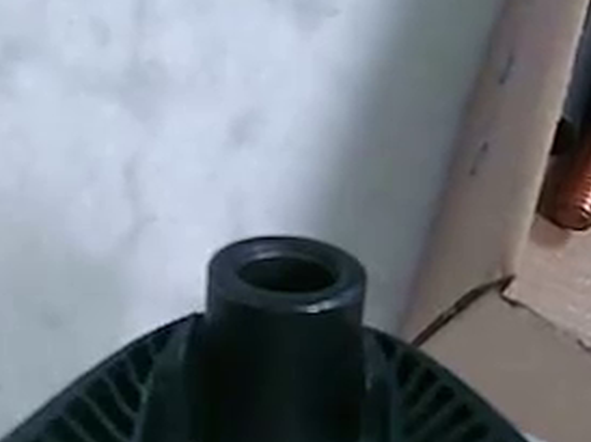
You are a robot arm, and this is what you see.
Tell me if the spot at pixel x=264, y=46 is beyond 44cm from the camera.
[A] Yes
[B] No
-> B
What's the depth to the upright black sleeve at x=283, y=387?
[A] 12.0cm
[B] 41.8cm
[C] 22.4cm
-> A
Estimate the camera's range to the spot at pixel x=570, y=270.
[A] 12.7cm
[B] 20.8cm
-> B
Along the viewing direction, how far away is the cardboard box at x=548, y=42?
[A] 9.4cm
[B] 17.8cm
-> B
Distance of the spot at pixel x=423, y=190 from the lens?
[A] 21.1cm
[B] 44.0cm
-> A
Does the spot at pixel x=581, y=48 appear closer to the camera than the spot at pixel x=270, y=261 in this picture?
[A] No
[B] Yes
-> A
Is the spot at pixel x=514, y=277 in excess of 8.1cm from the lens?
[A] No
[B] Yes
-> B
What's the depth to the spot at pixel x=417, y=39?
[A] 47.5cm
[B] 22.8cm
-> B
